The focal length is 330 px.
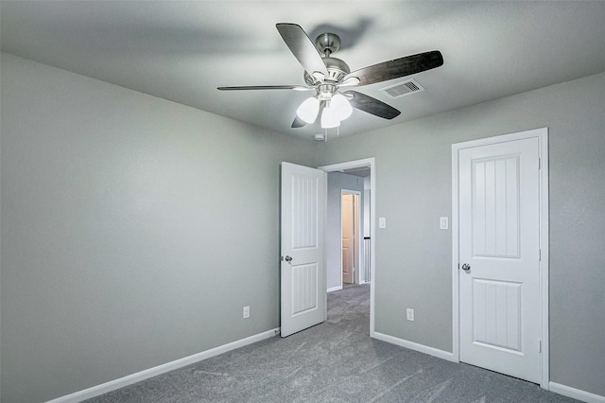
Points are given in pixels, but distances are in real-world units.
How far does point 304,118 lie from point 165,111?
5.00 ft

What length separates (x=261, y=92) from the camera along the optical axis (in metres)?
2.71

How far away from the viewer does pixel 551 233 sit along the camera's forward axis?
2.60m

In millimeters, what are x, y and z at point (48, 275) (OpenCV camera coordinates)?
(-1776, 519, 2275)

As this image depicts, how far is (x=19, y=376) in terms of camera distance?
7.03 ft

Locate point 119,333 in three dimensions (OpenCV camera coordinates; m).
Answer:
(-1.46, 1.05, 2.60)

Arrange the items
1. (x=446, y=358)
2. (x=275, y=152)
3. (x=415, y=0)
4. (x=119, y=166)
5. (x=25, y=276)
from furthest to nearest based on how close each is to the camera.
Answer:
(x=275, y=152)
(x=446, y=358)
(x=119, y=166)
(x=25, y=276)
(x=415, y=0)

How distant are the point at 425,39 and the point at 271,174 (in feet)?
7.50

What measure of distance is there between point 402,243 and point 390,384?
139 centimetres

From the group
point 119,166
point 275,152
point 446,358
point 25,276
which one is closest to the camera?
point 25,276

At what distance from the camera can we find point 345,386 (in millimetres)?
2604

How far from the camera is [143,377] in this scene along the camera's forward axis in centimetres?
270

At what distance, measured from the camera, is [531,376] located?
8.71 feet

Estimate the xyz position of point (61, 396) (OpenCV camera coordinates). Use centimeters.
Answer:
(-170, 138, 230)

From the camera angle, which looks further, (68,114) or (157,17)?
(68,114)

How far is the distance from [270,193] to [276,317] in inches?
57.2

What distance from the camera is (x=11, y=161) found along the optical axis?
7.04 ft

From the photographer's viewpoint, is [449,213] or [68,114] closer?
[68,114]

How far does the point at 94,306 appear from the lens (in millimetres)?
2471

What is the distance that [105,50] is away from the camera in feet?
6.86

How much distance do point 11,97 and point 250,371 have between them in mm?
2717

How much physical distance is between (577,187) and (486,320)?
133 cm

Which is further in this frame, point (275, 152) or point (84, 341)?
point (275, 152)
